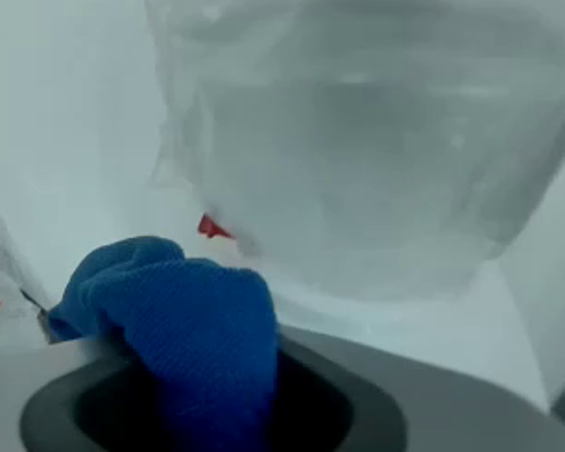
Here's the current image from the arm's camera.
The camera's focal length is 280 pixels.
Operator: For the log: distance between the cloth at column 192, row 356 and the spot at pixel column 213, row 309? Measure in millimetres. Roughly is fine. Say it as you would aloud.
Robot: fifteen millimetres
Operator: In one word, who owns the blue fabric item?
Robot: Unknown
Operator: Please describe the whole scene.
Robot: A bunched-up blue cloth is at the lower left, in front of a dark gripper part at the bottom edge. Behind it is a translucent plastic bag with a small red piece near its lower left, against pale, whitish surfaces. The image is somewhat blurry.
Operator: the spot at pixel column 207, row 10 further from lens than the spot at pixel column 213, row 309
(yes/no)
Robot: yes
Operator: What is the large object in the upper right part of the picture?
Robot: It looks like a clear plastic bag or wrapper.
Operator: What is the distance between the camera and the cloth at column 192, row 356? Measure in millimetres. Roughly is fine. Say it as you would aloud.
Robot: seventy-four millimetres
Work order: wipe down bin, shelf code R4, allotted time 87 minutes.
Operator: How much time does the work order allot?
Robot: 87 minutes
